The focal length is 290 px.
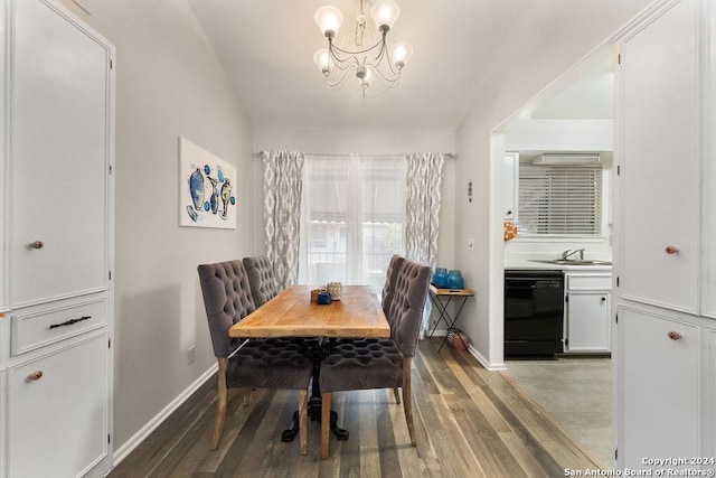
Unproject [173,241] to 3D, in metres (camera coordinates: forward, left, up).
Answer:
(2.04, 1.29, -0.02)

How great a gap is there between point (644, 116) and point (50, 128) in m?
2.47

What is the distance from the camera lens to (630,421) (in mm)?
1330

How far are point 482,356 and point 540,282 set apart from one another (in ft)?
3.07

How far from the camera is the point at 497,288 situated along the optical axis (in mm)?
2684

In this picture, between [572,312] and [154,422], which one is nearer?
[154,422]

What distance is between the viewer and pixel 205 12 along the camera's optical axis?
2.27 meters

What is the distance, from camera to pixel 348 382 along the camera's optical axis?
1.62m

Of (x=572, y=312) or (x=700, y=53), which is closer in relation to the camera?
(x=700, y=53)

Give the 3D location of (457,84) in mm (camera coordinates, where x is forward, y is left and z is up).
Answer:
(2941, -1002, 1562)

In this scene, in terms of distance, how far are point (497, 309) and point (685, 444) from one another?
158cm

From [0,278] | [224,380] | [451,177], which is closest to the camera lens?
[0,278]

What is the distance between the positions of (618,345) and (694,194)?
2.49ft

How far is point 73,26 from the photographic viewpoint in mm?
1258

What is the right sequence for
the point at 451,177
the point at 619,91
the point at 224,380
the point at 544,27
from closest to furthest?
the point at 619,91 < the point at 224,380 < the point at 544,27 < the point at 451,177

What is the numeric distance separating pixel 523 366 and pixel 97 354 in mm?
3206

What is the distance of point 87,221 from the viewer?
133cm

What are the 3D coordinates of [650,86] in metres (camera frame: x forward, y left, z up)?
(1.23, -1.24, 0.64)

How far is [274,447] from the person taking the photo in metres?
1.66

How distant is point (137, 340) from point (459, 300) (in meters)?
3.08

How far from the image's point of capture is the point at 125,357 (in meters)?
1.63

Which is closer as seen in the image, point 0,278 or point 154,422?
point 0,278

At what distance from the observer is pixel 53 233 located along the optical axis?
46.3 inches
